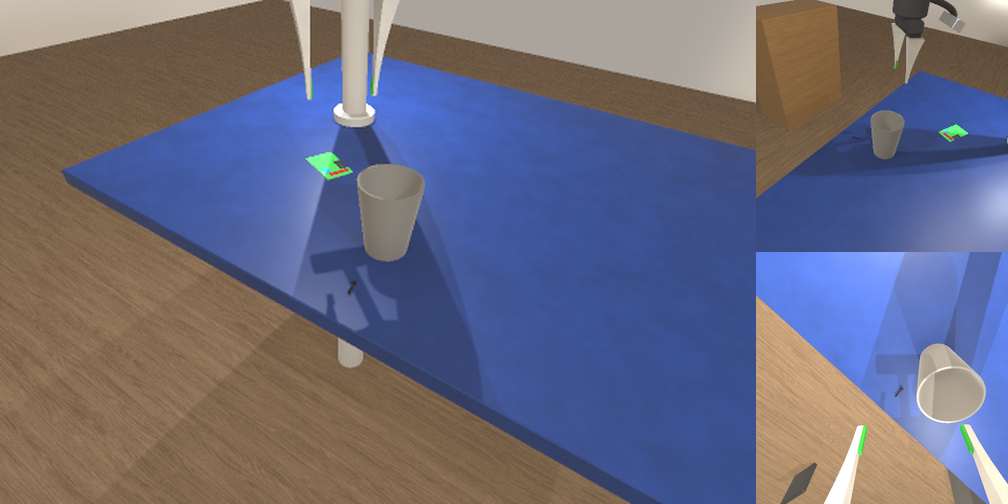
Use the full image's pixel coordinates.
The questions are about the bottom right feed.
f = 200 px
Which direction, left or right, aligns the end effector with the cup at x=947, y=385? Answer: Right.
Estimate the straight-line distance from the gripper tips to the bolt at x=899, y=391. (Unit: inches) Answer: 9.1 inches.
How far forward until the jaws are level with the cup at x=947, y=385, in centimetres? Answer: 16.7 centimetres.
